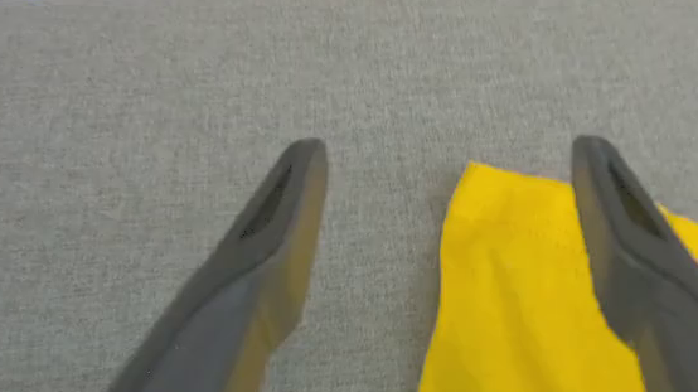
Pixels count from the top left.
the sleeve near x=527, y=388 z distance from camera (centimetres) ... 17
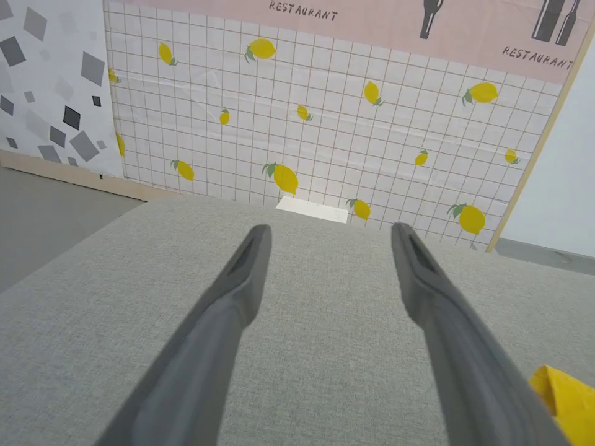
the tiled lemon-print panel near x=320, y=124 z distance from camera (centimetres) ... 87
